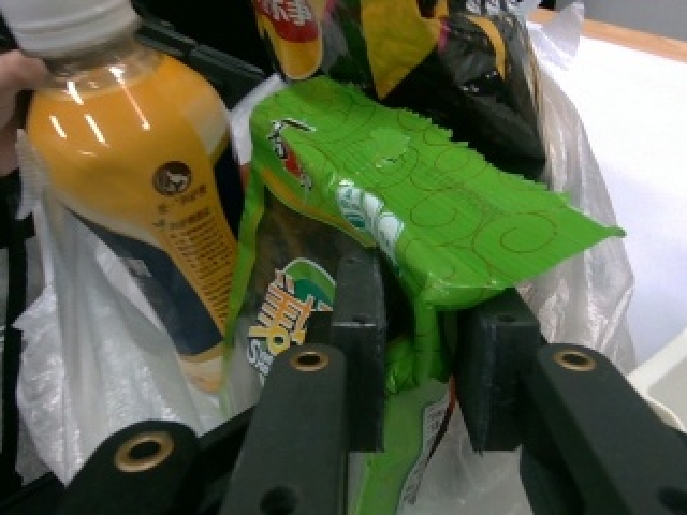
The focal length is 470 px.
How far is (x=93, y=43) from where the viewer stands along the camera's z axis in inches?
4.91

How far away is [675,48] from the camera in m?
0.421

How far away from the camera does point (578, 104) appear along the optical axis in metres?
0.346

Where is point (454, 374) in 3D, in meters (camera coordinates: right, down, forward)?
(0.021, 0.022, 0.088)

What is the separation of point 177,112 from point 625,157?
27.6 centimetres

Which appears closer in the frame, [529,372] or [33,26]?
[529,372]

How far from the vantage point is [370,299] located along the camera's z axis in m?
0.080

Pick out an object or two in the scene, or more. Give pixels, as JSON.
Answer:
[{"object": "green snack packet", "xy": [424, 202]}]

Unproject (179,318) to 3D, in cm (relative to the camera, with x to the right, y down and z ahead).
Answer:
(-6.2, 2.3, 18.0)

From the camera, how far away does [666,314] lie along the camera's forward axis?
20.1 cm

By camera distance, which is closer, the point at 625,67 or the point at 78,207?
the point at 78,207

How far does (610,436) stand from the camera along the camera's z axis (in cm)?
5.3

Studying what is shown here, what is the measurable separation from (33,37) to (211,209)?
0.203 ft

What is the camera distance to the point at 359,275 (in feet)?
0.288

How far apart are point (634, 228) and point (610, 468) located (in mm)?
236

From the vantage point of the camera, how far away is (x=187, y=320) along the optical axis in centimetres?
18.1

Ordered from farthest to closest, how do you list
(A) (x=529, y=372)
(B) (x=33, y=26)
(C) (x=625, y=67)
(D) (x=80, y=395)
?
(C) (x=625, y=67)
(D) (x=80, y=395)
(B) (x=33, y=26)
(A) (x=529, y=372)
